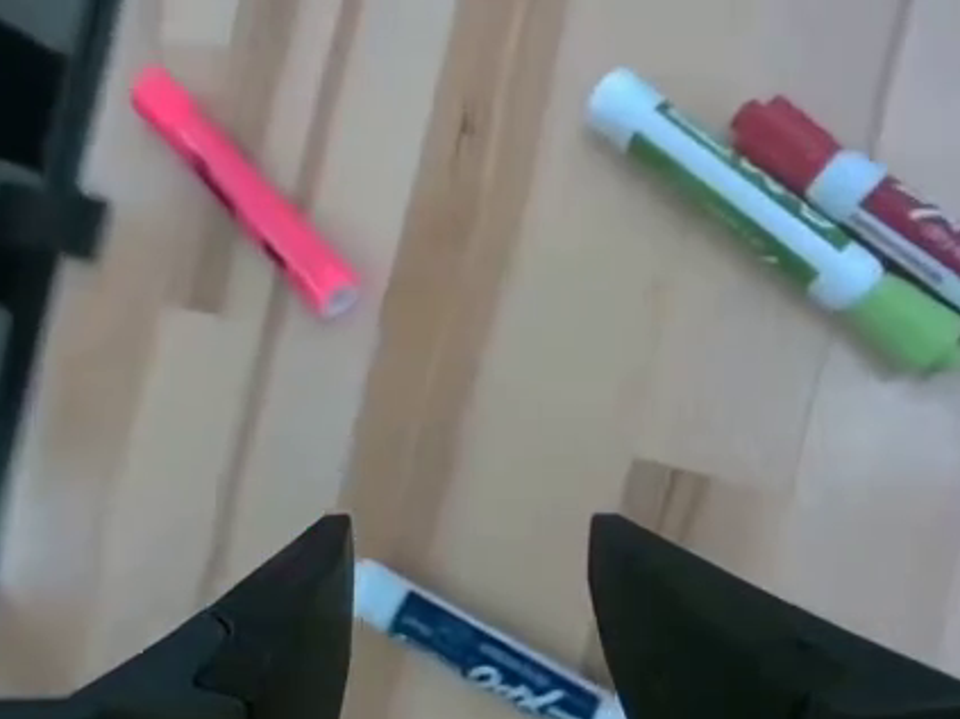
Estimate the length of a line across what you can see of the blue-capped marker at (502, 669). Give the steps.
Actual size ≈ 1.5 cm
Endpoints: (491, 691), (517, 644)
Size in the image = √((517 - 491)² + (691 - 644)²) = 54 px
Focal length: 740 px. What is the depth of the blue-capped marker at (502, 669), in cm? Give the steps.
Distance = focal length × actual size / size in the image = 740 × 1.5 / 54 = 20.6 cm
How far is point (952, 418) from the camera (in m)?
0.191
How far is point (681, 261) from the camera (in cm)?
21.6
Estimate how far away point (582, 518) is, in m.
0.220
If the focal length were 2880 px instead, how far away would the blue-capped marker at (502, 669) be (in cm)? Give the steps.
Distance = focal length × actual size / size in the image = 2880 × 1.5 / 54 = 80.0 cm
